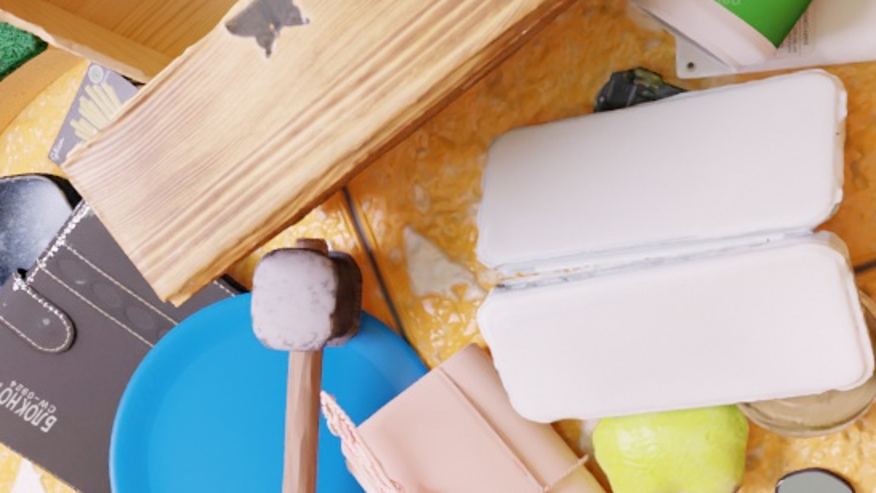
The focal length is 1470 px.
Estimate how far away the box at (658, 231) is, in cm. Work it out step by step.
Edge pixels: (477, 311), (875, 311)
Physical span ≈ 21.8 cm
Apparent span = 875 - 477 = 398 px
Depth = focal length × physical span / apparent span = 1470 × 21.8 / 398 = 80.5 cm
